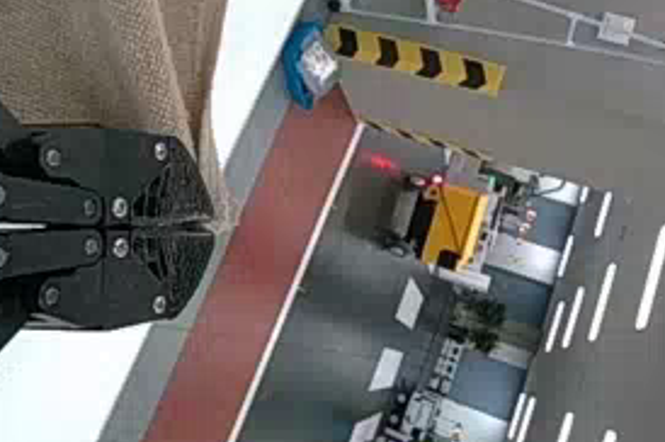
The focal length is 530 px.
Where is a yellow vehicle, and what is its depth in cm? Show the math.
Location: (440, 207)
Edge pixels: (424, 263), (447, 186)
Size in the image = sqrt((447 - 424)**2 + (263 - 186)**2) = 80 px
Physical size ~ 70.7 cm
Distance from the camera = focal length * physical size / size in the image = 530 * 70.7 / 80 = 468.4 cm
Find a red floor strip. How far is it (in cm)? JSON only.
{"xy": [229, 338], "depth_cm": 245.5}
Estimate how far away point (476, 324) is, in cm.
1477.4
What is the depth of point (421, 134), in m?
2.818
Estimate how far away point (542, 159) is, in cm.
257.2
